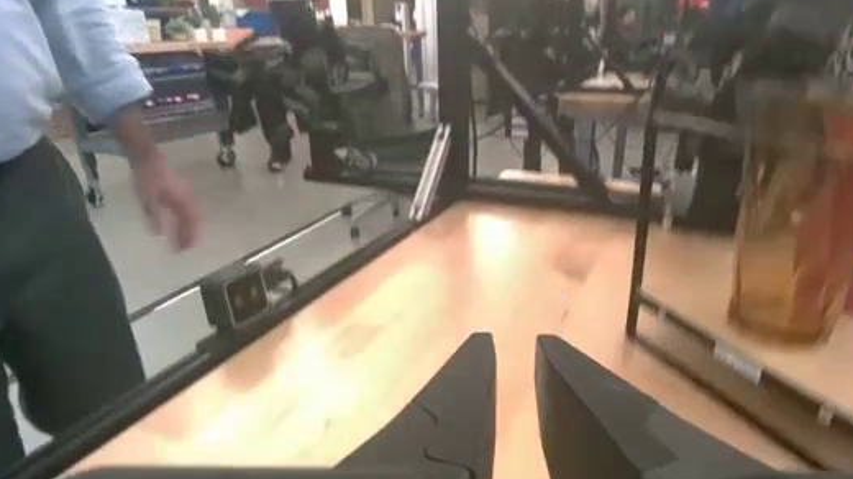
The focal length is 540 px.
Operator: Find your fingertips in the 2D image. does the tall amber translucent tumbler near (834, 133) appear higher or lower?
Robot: higher
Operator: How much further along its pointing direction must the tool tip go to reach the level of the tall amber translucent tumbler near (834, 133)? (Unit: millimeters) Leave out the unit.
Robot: 210
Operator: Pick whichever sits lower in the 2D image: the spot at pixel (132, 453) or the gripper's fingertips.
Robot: the spot at pixel (132, 453)
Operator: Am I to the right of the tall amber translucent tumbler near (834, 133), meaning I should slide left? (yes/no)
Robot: no
